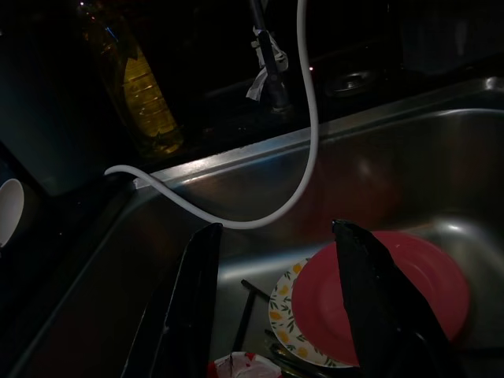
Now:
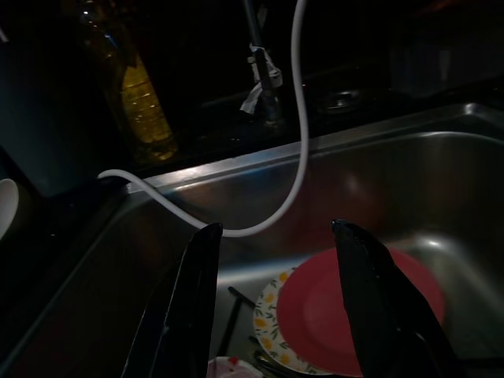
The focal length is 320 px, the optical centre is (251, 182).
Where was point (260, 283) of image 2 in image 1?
[273, 275]
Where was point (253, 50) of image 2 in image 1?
[257, 33]
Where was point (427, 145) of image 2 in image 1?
[444, 124]
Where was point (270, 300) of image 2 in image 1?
[285, 292]
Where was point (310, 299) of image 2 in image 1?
[326, 290]
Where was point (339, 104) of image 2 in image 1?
[349, 86]
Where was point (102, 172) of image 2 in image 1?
[108, 168]
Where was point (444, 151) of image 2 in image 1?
[463, 130]
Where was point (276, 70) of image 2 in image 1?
[282, 53]
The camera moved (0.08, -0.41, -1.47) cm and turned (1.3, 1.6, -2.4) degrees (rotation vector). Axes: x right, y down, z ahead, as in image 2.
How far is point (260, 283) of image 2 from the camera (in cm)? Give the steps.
Same point in image 1: (273, 275)
Lens distortion: small
With the camera's turn undone = (273, 275) rotated by (-1.3, -1.6, 2.4) degrees = (260, 283)
Parallax in x = 260 − 260 = 0 px, too small to triangulate
Depth ≈ 52.0 cm
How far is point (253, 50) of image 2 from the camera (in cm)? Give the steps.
Same point in image 1: (257, 33)
Lens distortion: small
With the camera's turn undone = (257, 33) rotated by (-1.3, -1.6, 2.4) degrees = (254, 42)
Parallax in y = 42 − 50 = -8 px, too small to triangulate
Depth ≈ 44.5 cm
